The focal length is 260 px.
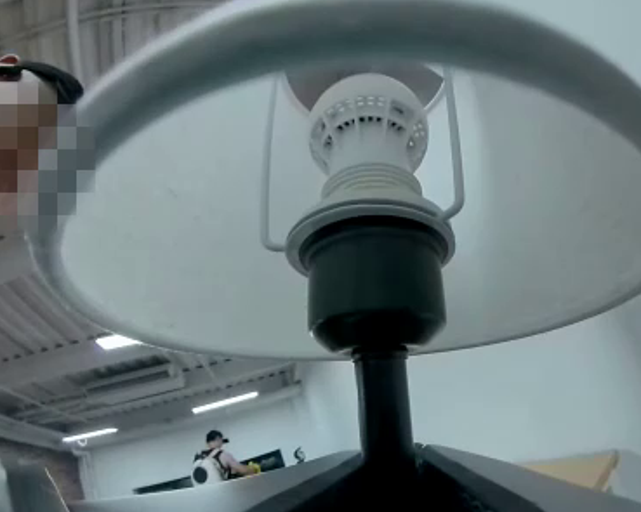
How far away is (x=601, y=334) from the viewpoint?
453 millimetres

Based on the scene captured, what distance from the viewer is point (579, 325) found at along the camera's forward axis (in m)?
0.525

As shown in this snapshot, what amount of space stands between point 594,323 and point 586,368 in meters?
0.156

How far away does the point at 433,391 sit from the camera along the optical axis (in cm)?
124.1

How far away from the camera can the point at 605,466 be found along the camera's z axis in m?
0.285

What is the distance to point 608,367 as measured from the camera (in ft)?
1.360

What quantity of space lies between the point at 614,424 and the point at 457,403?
0.770 metres

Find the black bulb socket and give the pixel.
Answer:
(363, 276)

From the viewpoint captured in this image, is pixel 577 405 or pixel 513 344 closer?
pixel 577 405

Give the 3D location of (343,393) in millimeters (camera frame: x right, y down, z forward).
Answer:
(210, 1634, 2884)

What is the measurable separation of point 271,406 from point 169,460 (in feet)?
8.601

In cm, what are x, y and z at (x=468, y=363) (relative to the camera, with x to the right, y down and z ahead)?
(66.0, 48.1, 99.0)

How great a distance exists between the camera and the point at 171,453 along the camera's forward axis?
4596 mm

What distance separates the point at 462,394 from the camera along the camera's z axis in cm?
101.6

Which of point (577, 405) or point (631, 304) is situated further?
point (577, 405)

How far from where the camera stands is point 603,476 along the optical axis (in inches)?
10.17

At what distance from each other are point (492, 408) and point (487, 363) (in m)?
0.220
